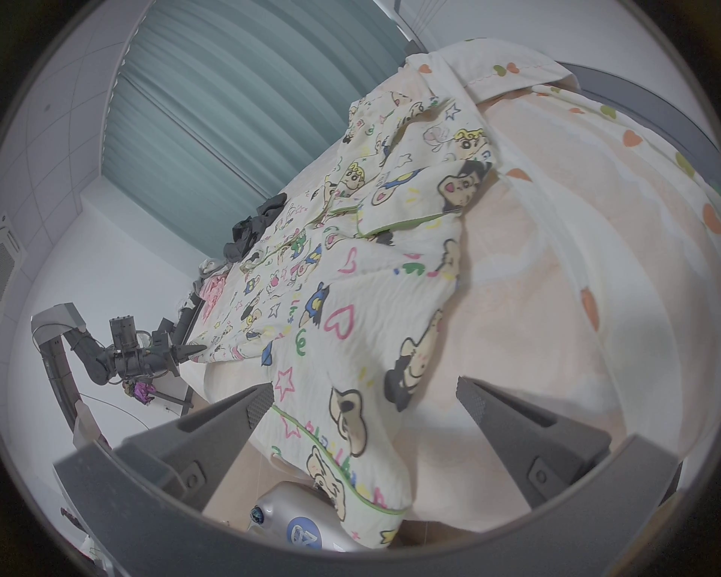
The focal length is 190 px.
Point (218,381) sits 0.29 meters from the camera.
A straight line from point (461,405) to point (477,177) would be 0.15 meters long.
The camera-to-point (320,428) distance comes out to 0.11 meters.
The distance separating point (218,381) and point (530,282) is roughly 0.44 meters.
